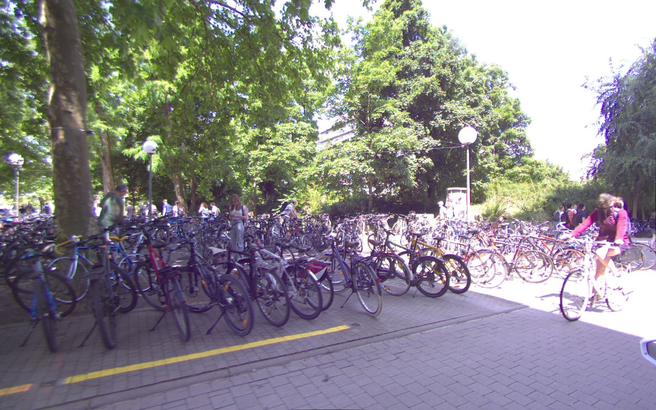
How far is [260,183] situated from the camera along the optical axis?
30351mm

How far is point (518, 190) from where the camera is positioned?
26.4m

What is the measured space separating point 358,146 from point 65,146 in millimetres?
14311

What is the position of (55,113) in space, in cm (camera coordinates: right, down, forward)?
(-409, -134, 499)

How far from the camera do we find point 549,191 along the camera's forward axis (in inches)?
967

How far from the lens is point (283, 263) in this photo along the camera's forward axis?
7.90 m

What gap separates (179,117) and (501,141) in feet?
94.5

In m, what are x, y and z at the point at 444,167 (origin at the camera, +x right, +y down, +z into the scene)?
(7.63, -2.59, 22.49)

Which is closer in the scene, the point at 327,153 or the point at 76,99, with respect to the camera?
the point at 76,99

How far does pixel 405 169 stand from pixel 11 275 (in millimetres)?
15917

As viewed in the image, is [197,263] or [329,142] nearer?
[197,263]

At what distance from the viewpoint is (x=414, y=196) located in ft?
73.5

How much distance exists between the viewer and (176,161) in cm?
1052

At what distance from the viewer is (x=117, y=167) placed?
30.7 meters

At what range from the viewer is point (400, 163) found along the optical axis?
749 inches

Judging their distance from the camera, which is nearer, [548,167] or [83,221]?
[83,221]

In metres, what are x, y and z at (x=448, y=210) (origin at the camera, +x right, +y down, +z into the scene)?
(5.55, 0.15, 15.77)

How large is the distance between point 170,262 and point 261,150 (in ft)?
45.2

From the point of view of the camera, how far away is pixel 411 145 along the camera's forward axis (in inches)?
779

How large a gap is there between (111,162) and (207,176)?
72.0 feet

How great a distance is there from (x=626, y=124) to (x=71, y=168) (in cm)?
2743

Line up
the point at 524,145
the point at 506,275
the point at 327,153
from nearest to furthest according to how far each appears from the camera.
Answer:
the point at 506,275, the point at 327,153, the point at 524,145

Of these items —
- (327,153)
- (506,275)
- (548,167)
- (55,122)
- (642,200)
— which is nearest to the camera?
(55,122)
